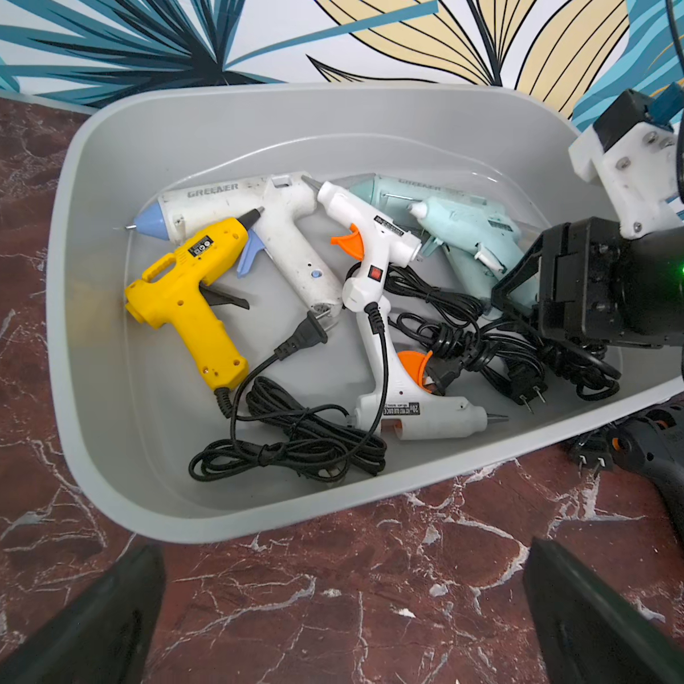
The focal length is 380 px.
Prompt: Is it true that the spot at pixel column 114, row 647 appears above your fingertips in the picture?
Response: no

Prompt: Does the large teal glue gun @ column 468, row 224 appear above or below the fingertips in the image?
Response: above

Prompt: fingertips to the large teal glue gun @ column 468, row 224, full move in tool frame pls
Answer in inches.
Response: right: 4.6 / up: 0.6 / forward: 12.0

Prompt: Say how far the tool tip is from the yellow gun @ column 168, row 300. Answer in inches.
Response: 9.8

